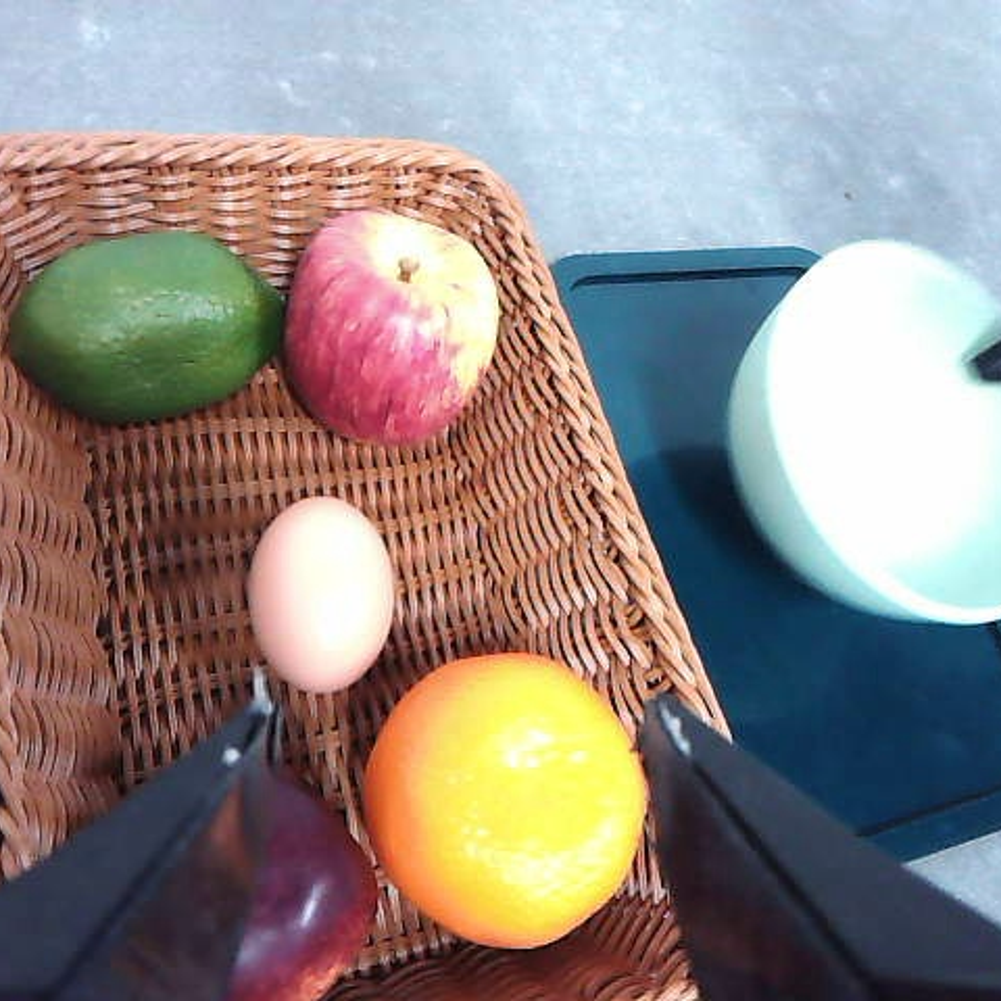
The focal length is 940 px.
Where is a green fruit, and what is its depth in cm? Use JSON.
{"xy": [149, 324], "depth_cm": 28.7}
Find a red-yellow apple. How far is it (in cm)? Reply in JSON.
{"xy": [395, 303], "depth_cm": 29.2}
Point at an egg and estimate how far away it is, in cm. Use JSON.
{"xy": [322, 572], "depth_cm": 27.9}
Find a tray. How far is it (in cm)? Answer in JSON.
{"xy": [924, 730], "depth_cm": 37.1}
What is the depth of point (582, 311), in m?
0.419
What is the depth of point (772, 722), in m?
0.353
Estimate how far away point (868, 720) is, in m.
0.366
